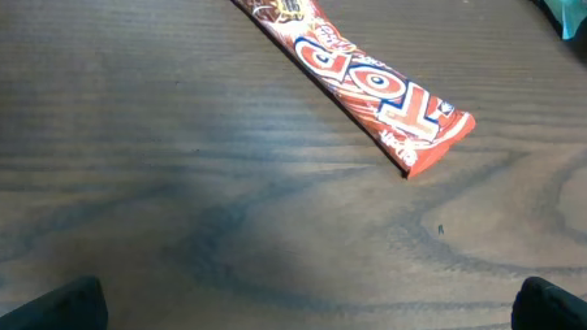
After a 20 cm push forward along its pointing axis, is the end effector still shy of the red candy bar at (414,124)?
No

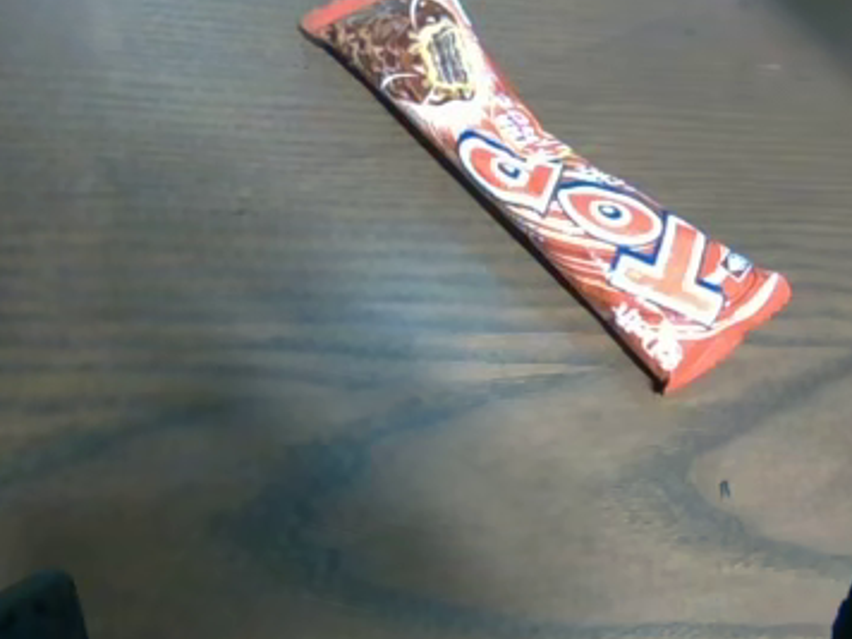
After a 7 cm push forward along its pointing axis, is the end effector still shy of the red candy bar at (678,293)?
Yes

